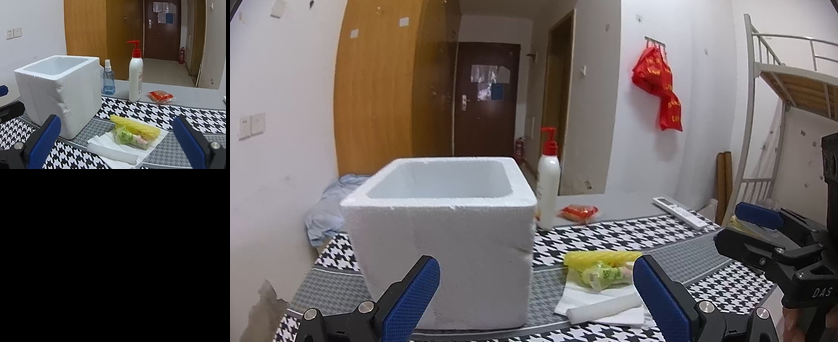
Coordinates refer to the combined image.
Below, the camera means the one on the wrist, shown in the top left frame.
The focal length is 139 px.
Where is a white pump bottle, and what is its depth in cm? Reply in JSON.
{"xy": [136, 76], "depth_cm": 42.7}
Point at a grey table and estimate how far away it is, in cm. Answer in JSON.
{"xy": [195, 97], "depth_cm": 46.4}
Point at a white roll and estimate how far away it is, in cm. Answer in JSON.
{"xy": [111, 152], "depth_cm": 25.2}
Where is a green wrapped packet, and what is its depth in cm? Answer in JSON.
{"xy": [131, 138], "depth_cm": 26.9}
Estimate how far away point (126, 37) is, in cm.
218.3
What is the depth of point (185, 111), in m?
0.39
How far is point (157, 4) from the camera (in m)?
3.30
